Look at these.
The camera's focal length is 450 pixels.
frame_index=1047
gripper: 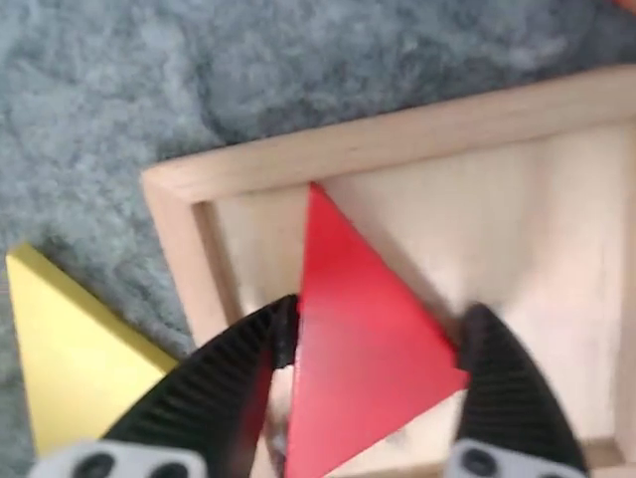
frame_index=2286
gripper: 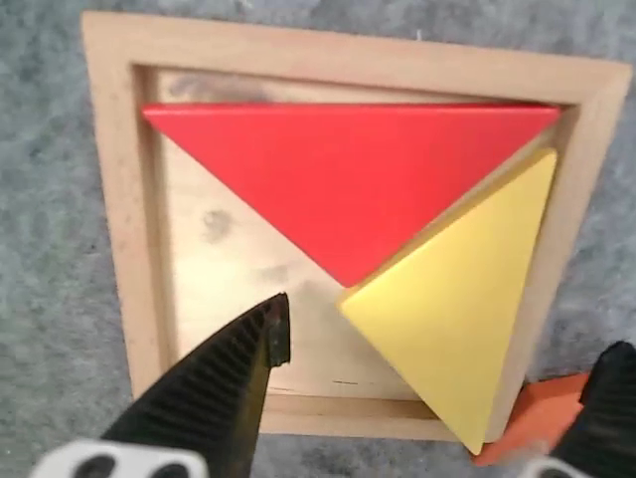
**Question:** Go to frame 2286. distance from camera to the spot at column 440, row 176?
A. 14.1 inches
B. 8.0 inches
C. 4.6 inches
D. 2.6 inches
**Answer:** C

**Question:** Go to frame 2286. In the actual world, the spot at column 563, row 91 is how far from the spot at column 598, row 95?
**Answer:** 0.4 inches.

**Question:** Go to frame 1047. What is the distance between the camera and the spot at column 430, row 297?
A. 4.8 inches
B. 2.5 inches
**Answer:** A

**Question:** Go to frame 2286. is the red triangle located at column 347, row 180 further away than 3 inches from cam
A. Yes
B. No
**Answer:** A

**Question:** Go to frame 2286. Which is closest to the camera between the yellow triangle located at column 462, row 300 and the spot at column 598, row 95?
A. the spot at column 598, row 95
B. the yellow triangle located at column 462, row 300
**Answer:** A

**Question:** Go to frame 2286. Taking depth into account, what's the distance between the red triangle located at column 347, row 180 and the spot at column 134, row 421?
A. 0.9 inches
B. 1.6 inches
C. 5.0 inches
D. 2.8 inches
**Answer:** D

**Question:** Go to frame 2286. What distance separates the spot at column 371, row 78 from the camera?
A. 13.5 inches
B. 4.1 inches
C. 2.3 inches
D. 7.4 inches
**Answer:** B

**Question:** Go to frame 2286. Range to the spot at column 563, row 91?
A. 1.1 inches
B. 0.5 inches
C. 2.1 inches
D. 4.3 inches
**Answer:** D

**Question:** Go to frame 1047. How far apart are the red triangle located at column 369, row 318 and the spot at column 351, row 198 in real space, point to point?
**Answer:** 1.3 inches.

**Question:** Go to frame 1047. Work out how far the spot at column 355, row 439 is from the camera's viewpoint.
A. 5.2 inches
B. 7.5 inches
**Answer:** A

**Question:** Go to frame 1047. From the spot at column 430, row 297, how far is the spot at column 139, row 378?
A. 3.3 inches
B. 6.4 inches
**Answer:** A

